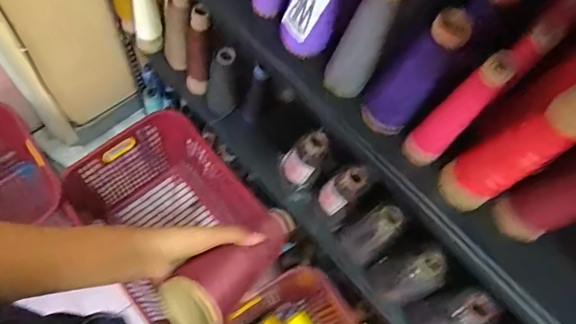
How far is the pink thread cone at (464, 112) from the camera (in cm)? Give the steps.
Endpoints: (409, 160), (513, 56)
Real size ≈ 17.6 cm
Apparent size = √((513 - 409)² + (160 - 56)²) = 147 px
Focal length ≈ 430 px
Depth = focal length · real size / apparent size = 430 · 17.6 / 147 = 51.5 cm
